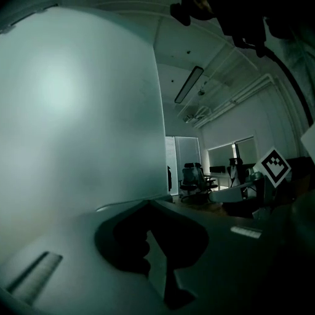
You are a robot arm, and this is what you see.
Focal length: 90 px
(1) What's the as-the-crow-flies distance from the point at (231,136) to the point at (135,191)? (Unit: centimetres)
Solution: ~357.0 cm
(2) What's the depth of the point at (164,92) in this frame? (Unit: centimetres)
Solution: The camera is 289.7 cm from the point at (164,92).
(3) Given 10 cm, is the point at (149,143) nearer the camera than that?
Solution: Nope.
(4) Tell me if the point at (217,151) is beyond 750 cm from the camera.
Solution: Nope.
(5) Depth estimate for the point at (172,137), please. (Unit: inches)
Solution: The depth is 139.8 in.
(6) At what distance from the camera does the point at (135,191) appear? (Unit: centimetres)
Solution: Roughly 20.0 cm from the viewpoint.
